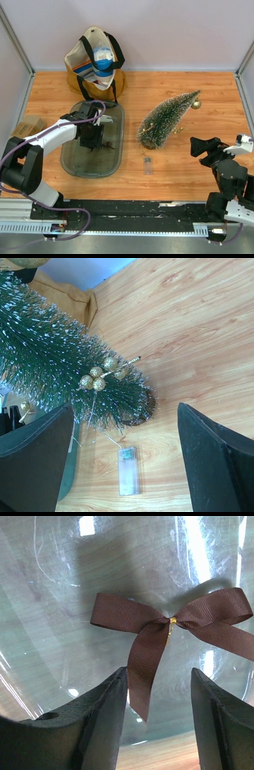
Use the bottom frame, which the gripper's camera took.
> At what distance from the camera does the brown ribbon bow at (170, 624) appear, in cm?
about 14.6 centimetres
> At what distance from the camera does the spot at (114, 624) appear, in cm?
about 14.3 centimetres
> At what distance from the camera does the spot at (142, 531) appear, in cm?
about 13.1 centimetres
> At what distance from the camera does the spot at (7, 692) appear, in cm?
about 18.8 centimetres
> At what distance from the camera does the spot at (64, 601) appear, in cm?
about 15.2 centimetres
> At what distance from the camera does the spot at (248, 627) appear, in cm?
about 16.6 centimetres
